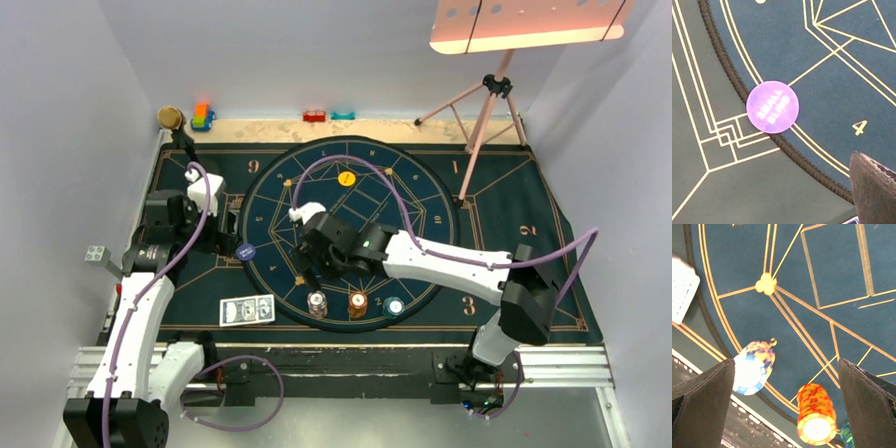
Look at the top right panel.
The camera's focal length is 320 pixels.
- the disc at <773, 107> width (real): 4.8 cm
